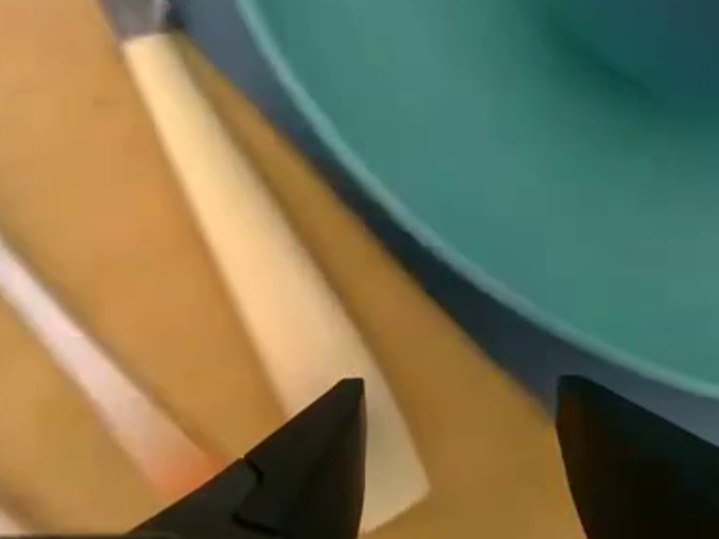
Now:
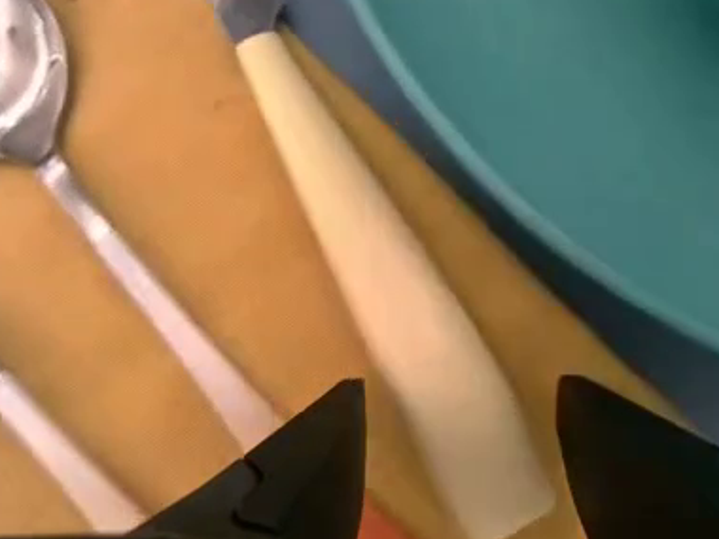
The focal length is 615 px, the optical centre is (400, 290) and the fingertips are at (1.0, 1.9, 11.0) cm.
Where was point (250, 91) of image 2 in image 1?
[137, 90]
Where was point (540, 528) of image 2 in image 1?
[415, 514]
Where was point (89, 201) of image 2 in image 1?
out of view
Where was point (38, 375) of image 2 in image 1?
out of view
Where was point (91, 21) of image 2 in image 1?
out of view
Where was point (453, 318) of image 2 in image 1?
[335, 317]
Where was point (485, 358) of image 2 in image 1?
[364, 353]
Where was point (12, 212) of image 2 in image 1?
out of view
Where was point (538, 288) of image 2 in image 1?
[413, 286]
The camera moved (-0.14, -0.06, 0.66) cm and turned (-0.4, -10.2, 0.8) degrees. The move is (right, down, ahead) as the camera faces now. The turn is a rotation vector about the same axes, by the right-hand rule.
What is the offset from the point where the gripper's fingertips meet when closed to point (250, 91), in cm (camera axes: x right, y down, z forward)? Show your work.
Match in image 1: (137, 90)
Lens distortion: small
Corrected for the turn = (137, 90) rotated by (0.4, 10.2, -0.8) degrees = (256, 100)
Disparity in y = 100 - 91 = 9 px, too small to triangulate
Depth by eye: about 12.1 cm
Right of the camera = (x - centre x) * depth / focal length = (250 - 400) * 12.1 / 615 = -3.0 cm
Down from the camera = (y - centre y) * depth / focal length = (91 - 290) * 12.1 / 615 = -3.9 cm
From the fingertips = (right, down, depth) - fingertips = (-3.0, -3.9, 12.1) - (1.0, 1.9, 11.0) = (-4.0, -5.8, 1.1) cm
If I closed now, would that point be between the fingertips? no
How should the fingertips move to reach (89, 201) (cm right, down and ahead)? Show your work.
Match in image 1: out of view, so can't triangulate
Depth by eye: about 11.7 cm
Right of the camera = (x - centre x) * depth / focal length = (89 - 400) * 11.7 / 615 = -5.9 cm
Down from the camera = (y - centre y) * depth / focal length = (201 - 290) * 11.7 / 615 = -1.7 cm
From the fingertips = (right, down, depth) - fingertips = (-5.9, -1.7, 11.7) - (1.0, 1.9, 11.0) = (-6.9, -3.6, 0.7) cm
If I closed now, would that point be between the fingertips? no
